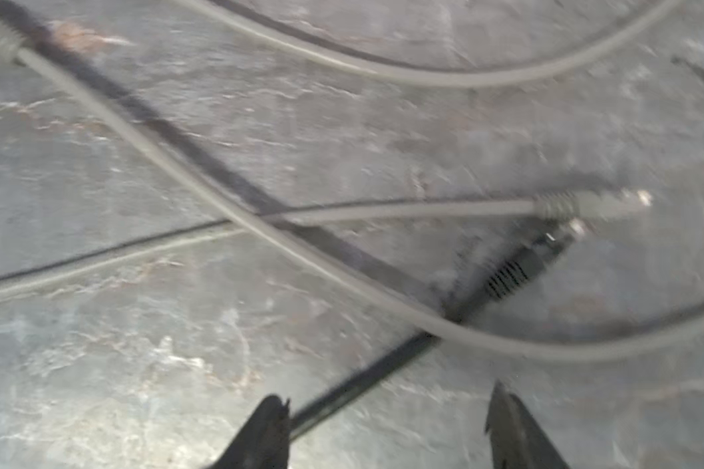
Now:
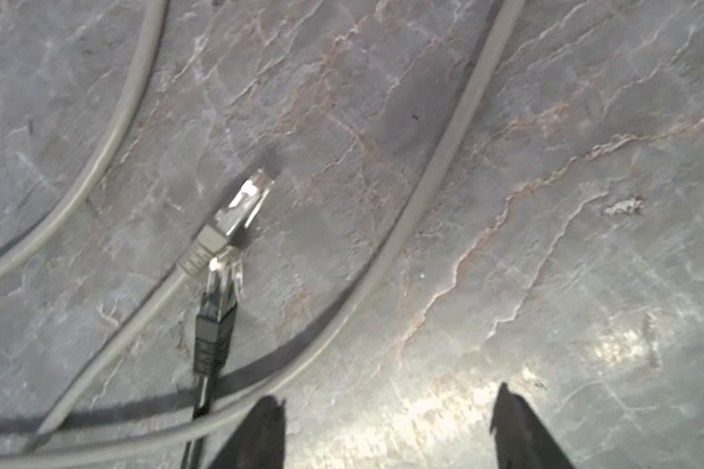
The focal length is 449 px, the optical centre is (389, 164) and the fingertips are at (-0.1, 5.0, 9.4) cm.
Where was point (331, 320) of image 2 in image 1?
[600, 342]
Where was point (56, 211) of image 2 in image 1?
[442, 75]
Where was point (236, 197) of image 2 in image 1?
[625, 195]
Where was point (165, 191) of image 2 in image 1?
[541, 138]
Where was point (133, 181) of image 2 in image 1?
[521, 109]
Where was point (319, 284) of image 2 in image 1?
[611, 304]
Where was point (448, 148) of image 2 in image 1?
out of view
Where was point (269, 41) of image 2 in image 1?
[693, 117]
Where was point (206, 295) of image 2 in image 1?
[545, 240]
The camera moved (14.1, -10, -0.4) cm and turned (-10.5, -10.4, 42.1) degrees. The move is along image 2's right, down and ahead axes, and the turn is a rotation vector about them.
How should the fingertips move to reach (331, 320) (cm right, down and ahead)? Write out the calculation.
In image 1: (600, 342)
Lens distortion: small
With the camera's turn undone = (600, 342) rotated by (10.5, 10.4, -42.1) degrees = (743, 42)
Parallax in x = 743 - 331 = 412 px
Pixels from centre = 743 - 389 = 354 px
Depth = (focal length * move right - pixels from centre * move ahead) / parallax = (449 * 14.1 - 354 * (-0.4)) / 412 = (6330.9 - (-141.6)) / 412 = 6472.5 / 412 = 15.7 cm
Right of the camera ~ -2.0 cm
Down from the camera ~ 5.1 cm
Offset = (right, down, depth) - fingertips = (-2.0, 5.1, 15.7) - (-0.1, 5.0, 9.4) = (-1.9, 0.1, 6.3) cm
Would the fingertips close on that exact spot? no
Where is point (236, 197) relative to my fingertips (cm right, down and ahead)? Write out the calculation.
In image 1: (625, 195)
Lens distortion: small
With the camera's turn undone = (625, 195) rotated by (10.5, 10.4, -42.1) degrees = (667, -108)
Parallax in x = 667 - 236 = 431 px
Pixels from centre = 667 - 389 = 278 px
Depth = (focal length * move right - pixels from centre * move ahead) / parallax = (449 * 14.1 - 278 * (-0.4)) / 431 = (6330.9 - (-111.2)) / 431 = 6442.1 / 431 = 14.9 cm
Right of the camera = (x - centre x) * depth / focal length = (236 - 389) * 14.9 / 449 = -5.1 cm
Down from the camera = (y - centre y) * depth / focal length = (197 - 164) * 14.9 / 449 = 1.1 cm
Offset = (right, down, depth) - fingertips = (-5.1, 1.1, 14.9) - (-0.1, 5.0, 9.4) = (-5.0, -3.9, 5.5) cm
Would the fingertips close on that exact spot? no
